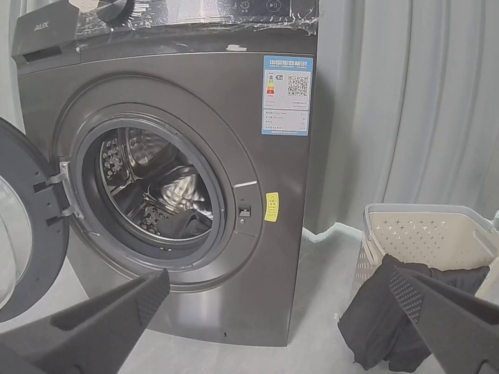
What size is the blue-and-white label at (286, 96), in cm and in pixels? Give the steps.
Real span: about 10.9 cm
Edge pixels: (285, 134), (288, 56)
Span in the image = sqrt((288 - 285)^2 + (134 - 56)^2) = 78 px
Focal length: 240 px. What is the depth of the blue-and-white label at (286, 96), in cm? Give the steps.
Depth = focal length * real span / span in the image = 240 * 10.9 / 78 = 33.5 cm
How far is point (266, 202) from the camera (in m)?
0.38
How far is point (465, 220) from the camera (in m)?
0.60
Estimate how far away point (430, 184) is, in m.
0.98
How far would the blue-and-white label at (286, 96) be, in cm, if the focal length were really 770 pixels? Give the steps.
Depth = focal length * real span / span in the image = 770 * 10.9 / 78 = 107.6 cm
